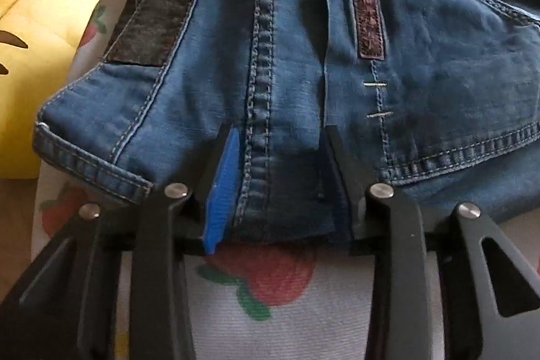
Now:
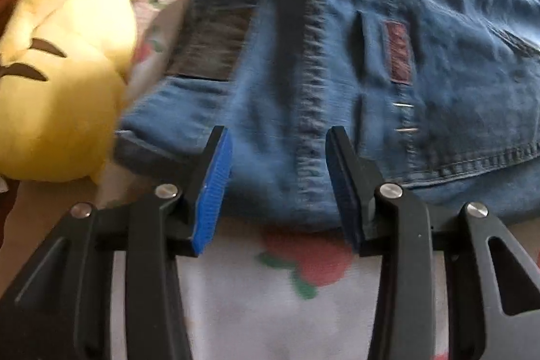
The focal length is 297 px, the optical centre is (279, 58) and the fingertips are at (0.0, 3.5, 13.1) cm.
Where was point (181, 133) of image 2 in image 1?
[104, 127]
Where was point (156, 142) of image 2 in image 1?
[76, 138]
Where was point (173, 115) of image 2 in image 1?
[99, 106]
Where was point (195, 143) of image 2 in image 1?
[118, 139]
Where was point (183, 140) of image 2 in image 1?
[104, 136]
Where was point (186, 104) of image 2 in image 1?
[114, 93]
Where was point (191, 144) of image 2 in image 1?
[113, 141]
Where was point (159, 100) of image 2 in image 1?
[84, 89]
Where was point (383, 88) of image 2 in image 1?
[350, 66]
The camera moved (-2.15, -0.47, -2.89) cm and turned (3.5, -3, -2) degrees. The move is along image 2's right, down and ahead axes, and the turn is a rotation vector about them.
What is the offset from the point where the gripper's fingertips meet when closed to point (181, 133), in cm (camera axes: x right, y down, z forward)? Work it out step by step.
In image 1: (104, 127)
Lens distortion: too large to triangulate
Depth by eye ≈ 14.0 cm
Right of the camera ≈ -4.9 cm
Down from the camera ≈ 3.7 cm
Offset = (right, down, depth) - fingertips = (-4.9, 3.7, 14.0) - (0.0, 3.5, 13.1) = (-4.9, 0.2, 0.9) cm
Would the fingertips close on that exact spot? maybe
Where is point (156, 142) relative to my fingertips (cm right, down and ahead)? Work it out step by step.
In image 1: (76, 138)
Lens distortion: too large to triangulate
Depth by eye ≈ 12.9 cm
Right of the camera ≈ -5.8 cm
Down from the camera ≈ 4.0 cm
Offset = (right, down, depth) - fingertips = (-5.8, 4.0, 12.9) - (0.0, 3.5, 13.1) = (-5.8, 0.5, -0.2) cm
Would the fingertips close on that exact spot? no
